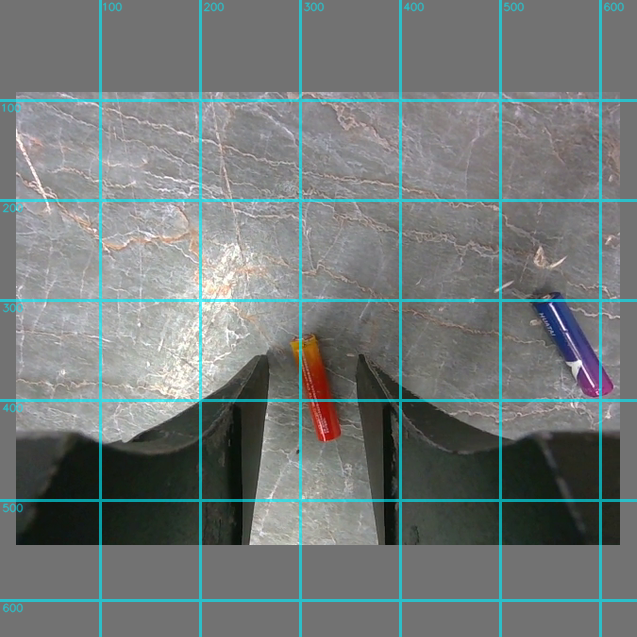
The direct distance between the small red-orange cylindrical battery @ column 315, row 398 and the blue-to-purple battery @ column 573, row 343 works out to 10 centimetres.
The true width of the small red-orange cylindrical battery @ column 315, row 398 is 1 centimetre.
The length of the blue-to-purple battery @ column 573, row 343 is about 4 centimetres.
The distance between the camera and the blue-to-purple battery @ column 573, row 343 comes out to 14 centimetres.
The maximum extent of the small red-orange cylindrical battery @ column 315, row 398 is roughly 4 centimetres.
